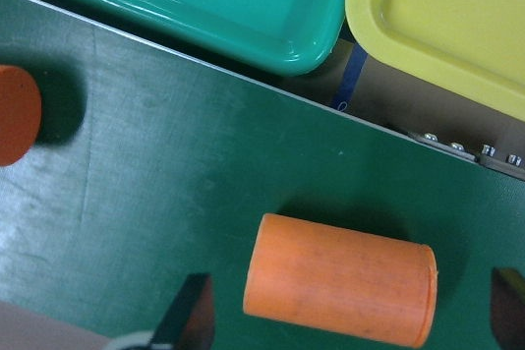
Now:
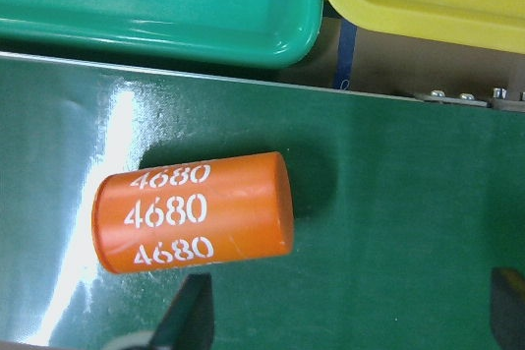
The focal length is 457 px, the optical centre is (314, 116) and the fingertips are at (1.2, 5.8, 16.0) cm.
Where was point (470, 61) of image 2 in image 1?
[466, 113]
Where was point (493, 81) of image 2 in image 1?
[482, 137]
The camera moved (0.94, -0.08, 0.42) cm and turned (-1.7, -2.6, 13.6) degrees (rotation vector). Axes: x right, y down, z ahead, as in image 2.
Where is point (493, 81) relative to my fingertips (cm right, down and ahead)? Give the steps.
Same point in image 1: (482, 137)
Lens distortion: small, but there's too little parallax to triangulate reliably
Depth by eye ≈ 28.9 cm
Right of the camera = (x - centre x) · depth / focal length = (493 - 314) · 28.9 / 457 = 11.3 cm
Down from the camera = (y - centre y) · depth / focal length = (81 - 116) · 28.9 / 457 = -2.2 cm
Offset = (right, down, depth) - fingertips = (11.3, -2.2, 28.9) - (1.2, 5.8, 16.0) = (10.1, -8.0, 12.9) cm
Between the fingers? no
